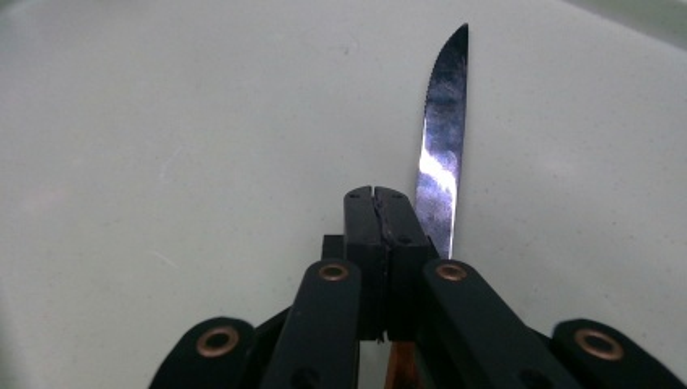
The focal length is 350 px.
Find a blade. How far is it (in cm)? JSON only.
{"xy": [444, 146], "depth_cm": 12.9}
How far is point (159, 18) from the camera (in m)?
0.199
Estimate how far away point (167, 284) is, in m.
0.124
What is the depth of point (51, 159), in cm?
16.1
